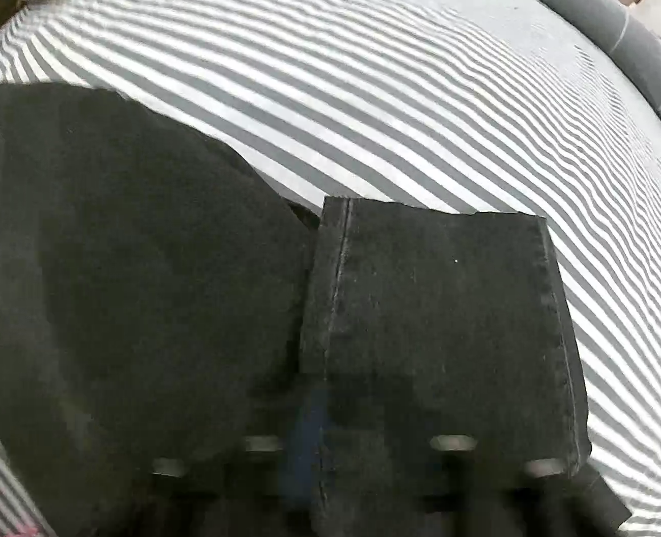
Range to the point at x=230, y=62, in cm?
Approx. 17.8 centimeters.
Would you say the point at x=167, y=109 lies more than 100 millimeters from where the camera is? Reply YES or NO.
YES.
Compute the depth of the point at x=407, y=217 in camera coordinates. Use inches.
Approx. 6.1 inches.
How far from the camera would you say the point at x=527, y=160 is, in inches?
Approx. 7.6 inches.
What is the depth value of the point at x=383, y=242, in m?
Approx. 0.148 meters.
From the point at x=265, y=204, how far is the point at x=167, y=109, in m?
Approx. 0.101 meters.
